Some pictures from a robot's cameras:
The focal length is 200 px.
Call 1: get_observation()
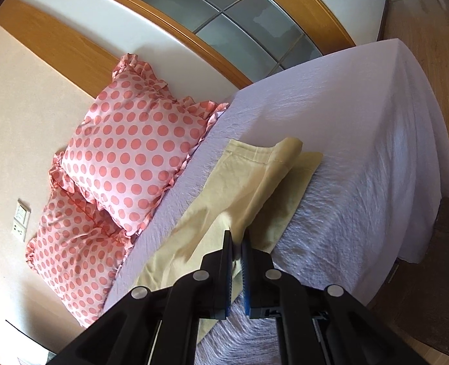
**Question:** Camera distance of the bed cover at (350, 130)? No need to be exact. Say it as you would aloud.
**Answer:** five inches

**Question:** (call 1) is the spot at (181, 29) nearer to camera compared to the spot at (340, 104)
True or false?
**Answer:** false

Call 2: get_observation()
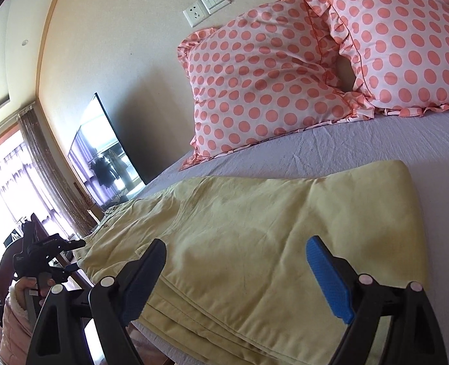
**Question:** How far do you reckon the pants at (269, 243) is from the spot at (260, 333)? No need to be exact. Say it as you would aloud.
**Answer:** three inches

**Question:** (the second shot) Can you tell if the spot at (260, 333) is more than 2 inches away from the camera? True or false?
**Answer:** true

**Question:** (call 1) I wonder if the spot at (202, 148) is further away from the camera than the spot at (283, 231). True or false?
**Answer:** true

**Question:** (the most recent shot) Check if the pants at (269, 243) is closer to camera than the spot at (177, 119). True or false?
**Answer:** true

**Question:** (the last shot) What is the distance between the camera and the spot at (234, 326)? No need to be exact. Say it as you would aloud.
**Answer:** four inches

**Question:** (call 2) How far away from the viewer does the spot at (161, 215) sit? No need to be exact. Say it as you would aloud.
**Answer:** thirteen inches

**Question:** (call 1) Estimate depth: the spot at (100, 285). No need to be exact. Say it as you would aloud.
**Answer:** eighteen inches

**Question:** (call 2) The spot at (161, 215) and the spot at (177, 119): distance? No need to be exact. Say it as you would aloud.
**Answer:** twenty-three inches

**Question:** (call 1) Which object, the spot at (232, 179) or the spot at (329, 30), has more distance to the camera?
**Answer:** the spot at (329, 30)

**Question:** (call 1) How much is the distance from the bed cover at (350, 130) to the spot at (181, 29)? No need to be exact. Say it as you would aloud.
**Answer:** twenty-nine inches

